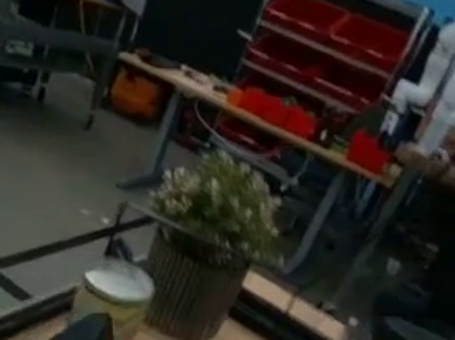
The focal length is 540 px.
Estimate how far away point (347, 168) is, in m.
3.108
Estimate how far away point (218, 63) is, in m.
4.485
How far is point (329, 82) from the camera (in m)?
4.326
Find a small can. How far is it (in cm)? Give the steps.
Position in the image: (113, 291)
Endpoints: (75, 298), (139, 326)
Size in the image = sqrt((139 - 75)^2 + (326 - 298)^2) = 70 px
Physical size ≈ 6.3 cm
Distance from the camera = focal length * physical size / size in the image = 540 * 6.3 / 70 = 48.6 cm
